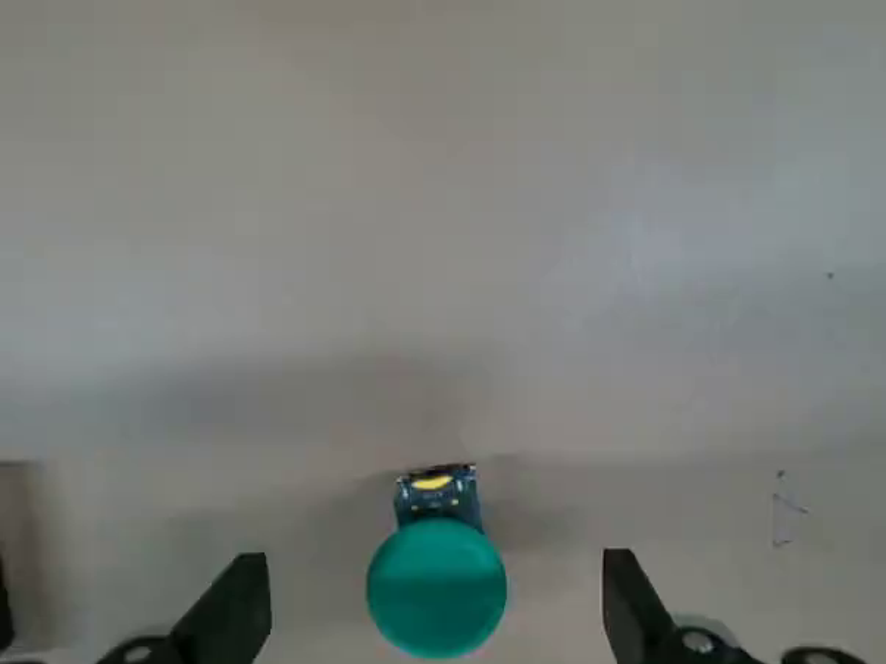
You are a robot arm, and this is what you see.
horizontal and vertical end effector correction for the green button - 0.001 m left / 0.008 m down
